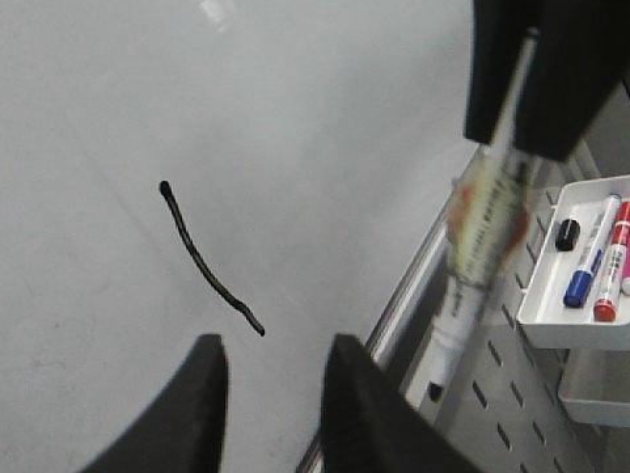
### Along the tool's pointing axis, how far past the tip is the white tray at 553,326?
33.3 cm

### Side offset from my fingertips to the white tray at 553,326?
right by 21.8 cm

